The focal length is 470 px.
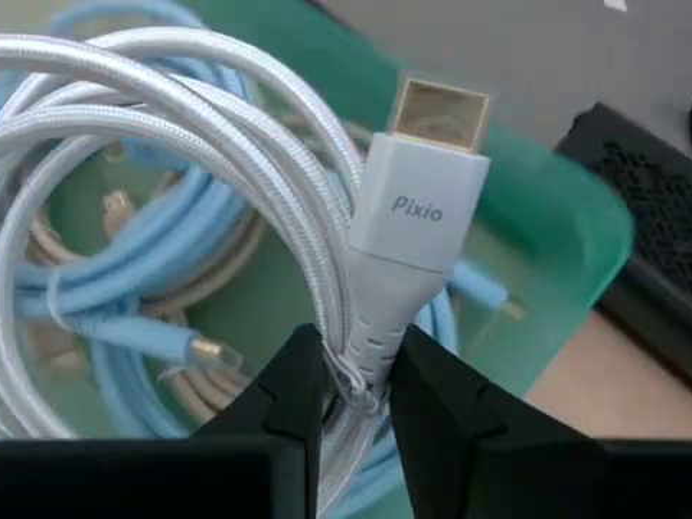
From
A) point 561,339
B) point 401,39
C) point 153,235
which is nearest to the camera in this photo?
point 153,235

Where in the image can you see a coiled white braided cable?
(61,131)

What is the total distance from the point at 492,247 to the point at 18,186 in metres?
0.178

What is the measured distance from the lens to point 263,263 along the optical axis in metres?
0.210

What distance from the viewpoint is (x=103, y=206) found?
215 millimetres

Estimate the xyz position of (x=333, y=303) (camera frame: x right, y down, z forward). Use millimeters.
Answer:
(-3, 9, 94)

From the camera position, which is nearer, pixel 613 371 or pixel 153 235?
pixel 153 235

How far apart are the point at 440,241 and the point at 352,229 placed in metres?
0.016

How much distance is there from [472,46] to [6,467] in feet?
0.833

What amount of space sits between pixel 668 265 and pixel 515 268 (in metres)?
0.057

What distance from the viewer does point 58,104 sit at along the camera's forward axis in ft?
0.332

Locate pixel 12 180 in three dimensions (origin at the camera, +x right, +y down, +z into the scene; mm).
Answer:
(-92, -22, 120)

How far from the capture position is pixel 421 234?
8.5 cm

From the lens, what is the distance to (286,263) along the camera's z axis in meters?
0.211

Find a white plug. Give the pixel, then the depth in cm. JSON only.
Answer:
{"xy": [420, 189], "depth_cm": 8.3}

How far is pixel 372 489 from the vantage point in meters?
0.159

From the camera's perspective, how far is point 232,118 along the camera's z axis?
9.4cm

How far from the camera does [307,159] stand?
0.311 ft

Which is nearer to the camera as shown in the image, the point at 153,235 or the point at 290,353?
the point at 290,353
